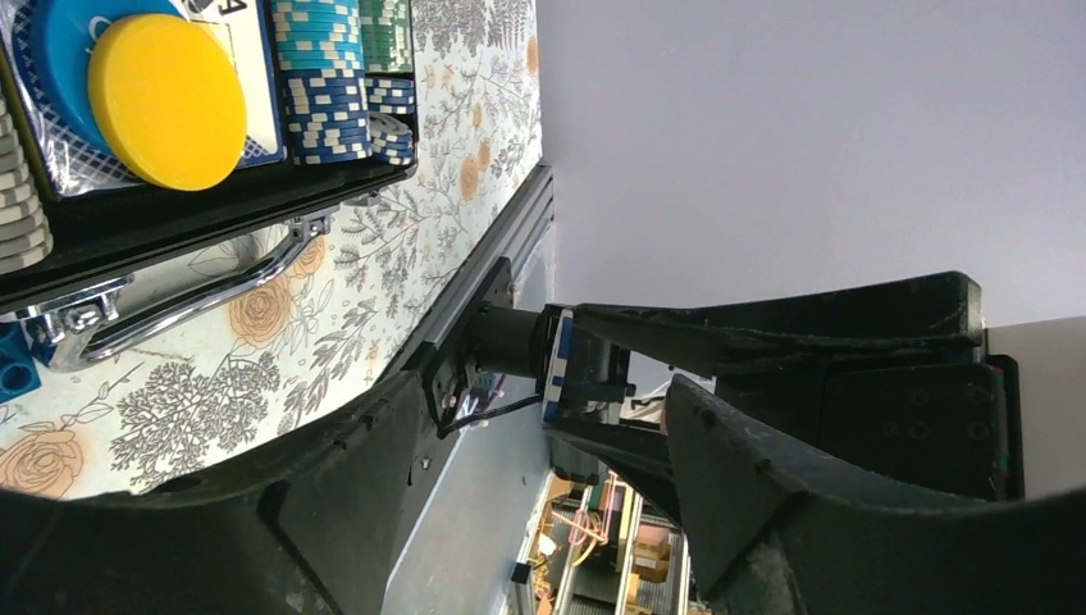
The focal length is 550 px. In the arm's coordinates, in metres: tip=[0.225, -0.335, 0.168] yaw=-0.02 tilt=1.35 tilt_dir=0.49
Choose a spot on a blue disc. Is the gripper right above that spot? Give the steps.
Blue disc: pixel (65, 64)
Spot straight below the gripper: (106, 326)
Offset right in the image ~ -0.012 m
Offset up in the image ~ 0.080 m
Image right, in the arm's axes = (cos(yaw), sin(yaw)) = (cos(-0.02), sin(-0.02)) = (1.000, -0.020)
Image up, in the arm's axes = (-sin(yaw), cos(yaw)) = (0.020, 1.000)
Move = offset right * image right + offset up * image up = -0.012 * (1.000, -0.020) + 0.080 * (0.020, 1.000) = (-0.010, 0.080) m
Target = tip + move = (0.225, -0.335) + (-0.010, 0.080) = (0.215, -0.255) m
Distance to move = sqrt((-0.010)**2 + 0.080**2) = 0.081 m
Lined up (within 0.02 m)? 0.081 >= 0.02, so no
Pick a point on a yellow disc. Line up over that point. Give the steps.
Yellow disc: pixel (168, 96)
Spot straight below the gripper: (106, 326)
Offset right in the image ~ 0.012 m
Offset up in the image ~ 0.072 m
Image right, in the arm's axes = (cos(yaw), sin(yaw)) = (cos(-0.02), sin(-0.02)) = (1.000, -0.020)
Image up, in the arm's axes = (-sin(yaw), cos(yaw)) = (0.020, 1.000)
Move = offset right * image right + offset up * image up = 0.012 * (1.000, -0.020) + 0.072 * (0.020, 1.000) = (0.013, 0.072) m
Target = tip + move = (0.225, -0.335) + (0.013, 0.072) = (0.238, -0.263) m
Distance to move = sqrt(0.013**2 + 0.072**2) = 0.073 m
Lined up to begin with (within 0.02 m)? 0.073 >= 0.02, so no
